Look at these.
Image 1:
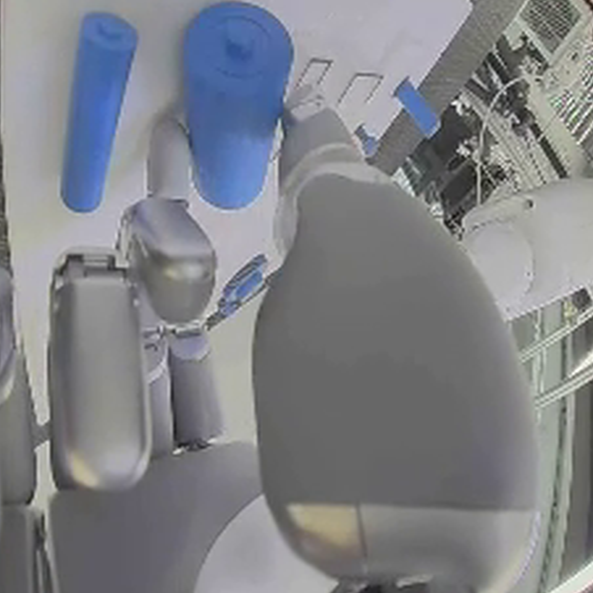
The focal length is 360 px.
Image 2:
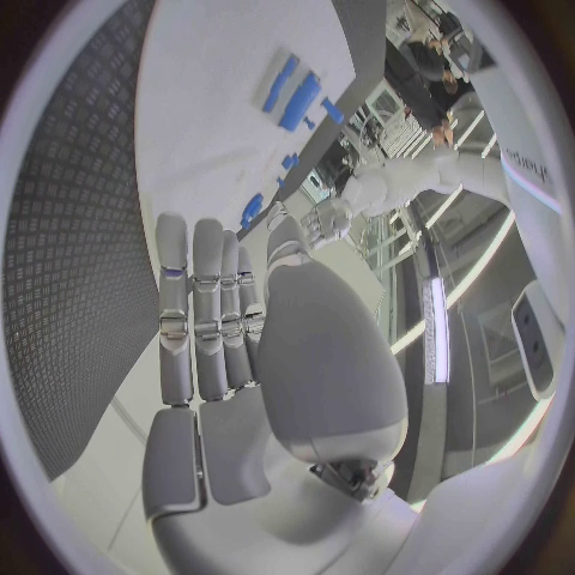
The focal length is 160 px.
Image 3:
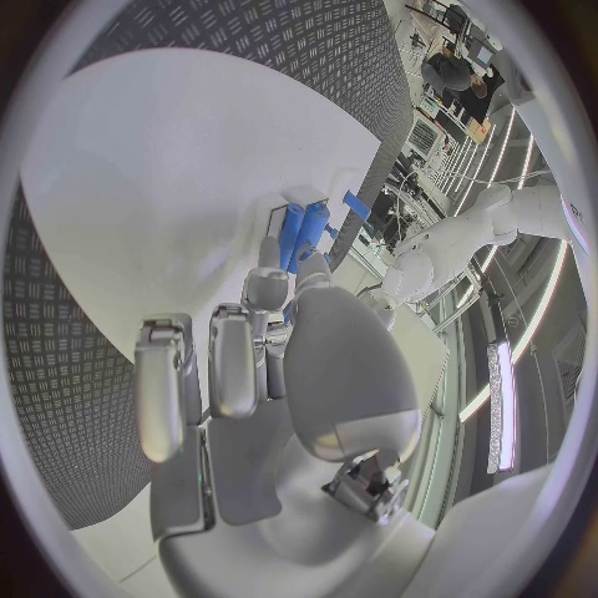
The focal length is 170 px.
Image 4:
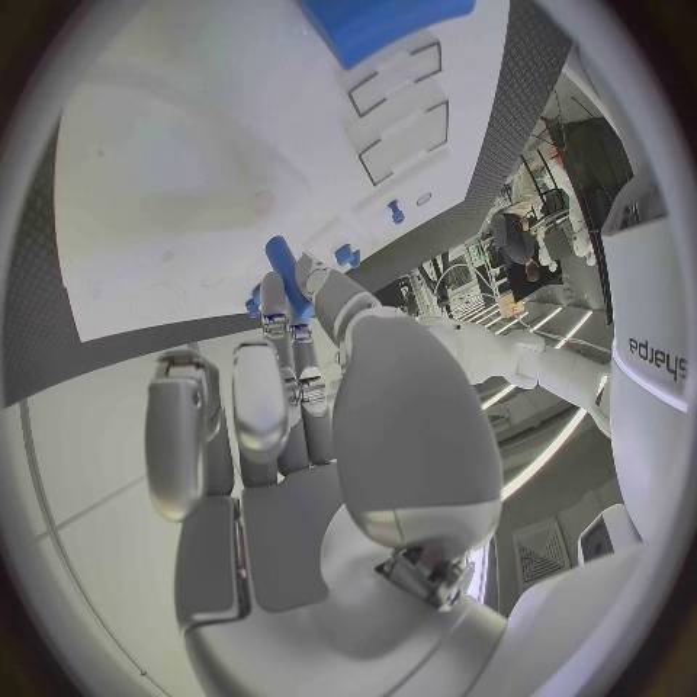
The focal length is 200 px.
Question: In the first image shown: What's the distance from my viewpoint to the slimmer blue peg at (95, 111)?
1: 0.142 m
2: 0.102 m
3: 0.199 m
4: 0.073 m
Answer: 4

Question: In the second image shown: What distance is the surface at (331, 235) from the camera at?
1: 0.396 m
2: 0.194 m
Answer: 1

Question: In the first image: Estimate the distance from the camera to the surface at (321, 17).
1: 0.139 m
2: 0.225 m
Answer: 1

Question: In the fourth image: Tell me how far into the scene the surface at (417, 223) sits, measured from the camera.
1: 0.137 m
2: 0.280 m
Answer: 2

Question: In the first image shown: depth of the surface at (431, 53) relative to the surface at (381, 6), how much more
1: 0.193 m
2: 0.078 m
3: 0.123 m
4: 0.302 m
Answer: 3

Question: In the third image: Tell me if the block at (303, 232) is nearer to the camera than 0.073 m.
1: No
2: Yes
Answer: 1

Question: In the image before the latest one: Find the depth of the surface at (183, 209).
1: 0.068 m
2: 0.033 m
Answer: 1

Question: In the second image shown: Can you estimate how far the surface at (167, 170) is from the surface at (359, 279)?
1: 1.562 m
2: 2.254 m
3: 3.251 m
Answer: 1

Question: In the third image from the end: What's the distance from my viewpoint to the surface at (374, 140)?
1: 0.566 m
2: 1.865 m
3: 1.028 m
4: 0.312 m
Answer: 1

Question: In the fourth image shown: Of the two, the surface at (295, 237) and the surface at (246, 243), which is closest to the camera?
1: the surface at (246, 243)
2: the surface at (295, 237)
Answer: 1

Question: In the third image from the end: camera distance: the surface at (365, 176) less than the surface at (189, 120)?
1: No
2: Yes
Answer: 1

